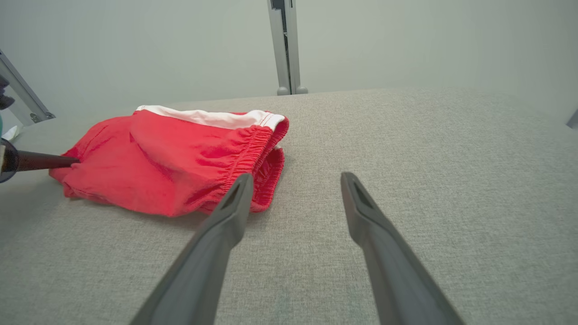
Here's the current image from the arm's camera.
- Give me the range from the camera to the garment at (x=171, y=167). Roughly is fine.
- 202 mm
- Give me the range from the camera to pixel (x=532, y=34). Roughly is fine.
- 607 mm
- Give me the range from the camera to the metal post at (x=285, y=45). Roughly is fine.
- 699 mm
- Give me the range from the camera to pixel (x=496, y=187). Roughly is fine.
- 209 mm
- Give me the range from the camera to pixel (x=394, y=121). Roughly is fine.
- 309 mm
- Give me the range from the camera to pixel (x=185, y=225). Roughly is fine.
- 208 mm
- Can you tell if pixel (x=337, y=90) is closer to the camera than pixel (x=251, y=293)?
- no
